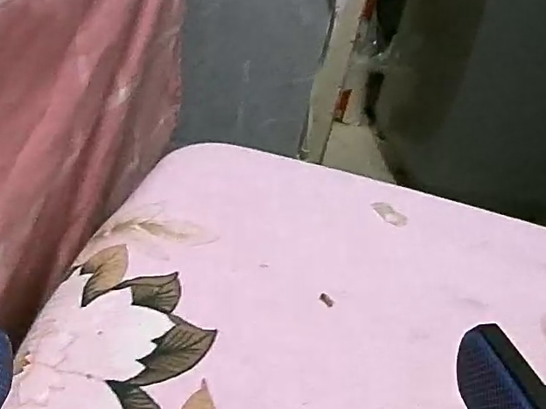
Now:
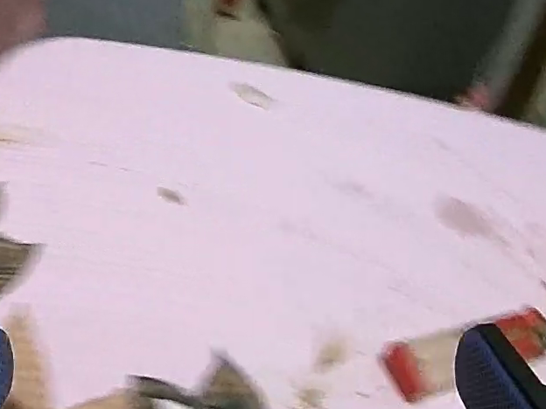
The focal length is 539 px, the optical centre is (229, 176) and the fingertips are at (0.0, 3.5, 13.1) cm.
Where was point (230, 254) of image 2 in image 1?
[374, 354]
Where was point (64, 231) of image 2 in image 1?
[234, 320]
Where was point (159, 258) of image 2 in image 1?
[317, 352]
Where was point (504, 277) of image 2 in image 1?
out of view
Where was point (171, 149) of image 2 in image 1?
[321, 256]
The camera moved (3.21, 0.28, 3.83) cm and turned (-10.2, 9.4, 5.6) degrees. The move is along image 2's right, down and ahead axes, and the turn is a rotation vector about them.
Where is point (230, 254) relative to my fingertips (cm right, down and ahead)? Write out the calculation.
Match in image 1: (374, 354)
Lens distortion: too large to triangulate
Depth by eye ≈ 20.9 cm
Right of the camera = (x - centre x) · depth / focal length = (230 - 229) · 20.9 / 539 = 0.0 cm
Down from the camera = (y - centre y) · depth / focal length = (254 - 176) · 20.9 / 539 = 3.0 cm
Offset = (right, down, depth) - fingertips = (0.0, 3.0, 20.9) - (0.0, 3.5, 13.1) = (0.0, -0.5, 7.8) cm
Between the fingers? no
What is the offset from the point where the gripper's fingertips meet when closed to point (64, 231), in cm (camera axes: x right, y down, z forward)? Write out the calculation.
Match in image 1: (234, 320)
Lens distortion: too large to triangulate
Depth by eye ≈ 19.8 cm
Right of the camera ≈ -6.3 cm
Down from the camera ≈ 2.1 cm
Offset = (right, down, depth) - fingertips = (-6.3, 2.1, 19.8) - (0.0, 3.5, 13.1) = (-6.3, -1.4, 6.7) cm
Between the fingers? no
